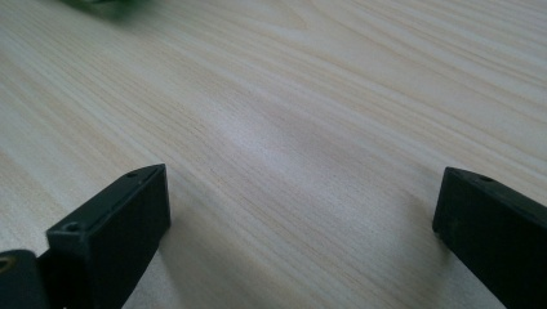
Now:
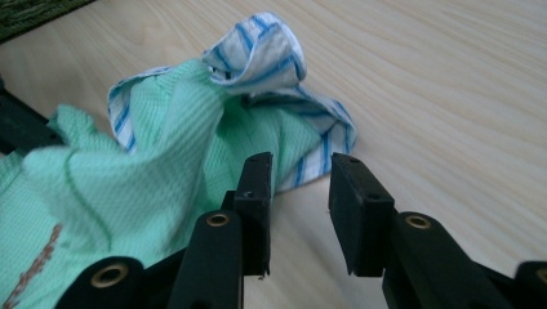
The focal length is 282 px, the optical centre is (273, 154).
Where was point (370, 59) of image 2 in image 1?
out of view
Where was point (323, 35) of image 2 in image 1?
out of view
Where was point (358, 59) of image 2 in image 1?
out of view
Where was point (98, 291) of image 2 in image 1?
on the gripper
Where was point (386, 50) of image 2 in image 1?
out of view
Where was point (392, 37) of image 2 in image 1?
out of view
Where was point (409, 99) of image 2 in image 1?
out of view
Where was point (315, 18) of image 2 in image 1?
out of view
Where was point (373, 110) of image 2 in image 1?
out of view
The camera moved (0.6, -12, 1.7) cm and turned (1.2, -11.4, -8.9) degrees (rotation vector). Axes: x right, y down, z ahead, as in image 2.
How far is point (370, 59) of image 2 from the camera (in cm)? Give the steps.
Match in image 1: out of view, so can't triangulate
Estimated depth: about 18.8 cm
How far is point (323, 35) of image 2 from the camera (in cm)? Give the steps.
Match in image 1: out of view, so can't triangulate
Estimated depth: about 20.5 cm
